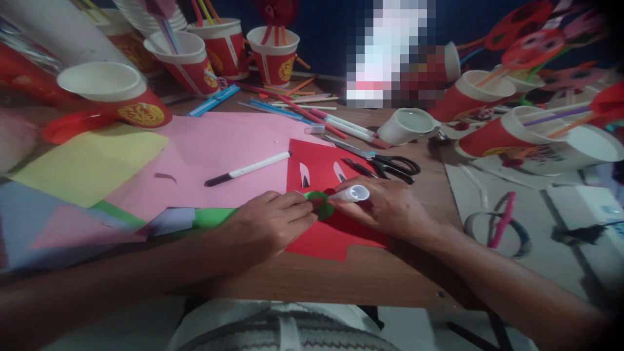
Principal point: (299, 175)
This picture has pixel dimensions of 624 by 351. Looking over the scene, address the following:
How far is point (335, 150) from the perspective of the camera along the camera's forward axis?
9.99 inches

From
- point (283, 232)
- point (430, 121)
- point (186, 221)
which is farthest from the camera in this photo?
point (430, 121)

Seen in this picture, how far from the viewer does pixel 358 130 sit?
0.267 m

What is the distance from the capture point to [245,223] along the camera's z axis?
0.148 meters

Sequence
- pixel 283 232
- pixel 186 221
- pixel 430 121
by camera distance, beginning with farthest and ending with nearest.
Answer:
1. pixel 430 121
2. pixel 186 221
3. pixel 283 232

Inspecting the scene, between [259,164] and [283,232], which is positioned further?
[259,164]

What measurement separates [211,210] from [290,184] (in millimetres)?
113

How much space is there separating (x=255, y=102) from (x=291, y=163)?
0.555 ft

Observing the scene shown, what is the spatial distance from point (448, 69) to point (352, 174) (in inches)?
10.46

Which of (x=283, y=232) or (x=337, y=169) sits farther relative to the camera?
(x=337, y=169)

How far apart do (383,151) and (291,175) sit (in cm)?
17.1

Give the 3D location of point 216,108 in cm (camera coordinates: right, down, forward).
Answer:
(-14.7, -15.6, 26.9)

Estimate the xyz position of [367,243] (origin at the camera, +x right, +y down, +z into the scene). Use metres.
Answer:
(0.088, 0.117, 0.196)

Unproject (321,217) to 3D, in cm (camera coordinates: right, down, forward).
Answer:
(3.1, 7.7, 20.9)

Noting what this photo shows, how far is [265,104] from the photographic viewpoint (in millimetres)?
279

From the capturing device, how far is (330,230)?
20.3 centimetres

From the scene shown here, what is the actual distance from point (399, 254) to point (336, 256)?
0.093m

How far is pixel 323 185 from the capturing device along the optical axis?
227mm

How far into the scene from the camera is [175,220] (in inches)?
7.28

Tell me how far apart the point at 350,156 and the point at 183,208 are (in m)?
0.257

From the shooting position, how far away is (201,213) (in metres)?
0.196

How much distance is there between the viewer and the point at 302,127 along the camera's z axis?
26.8cm
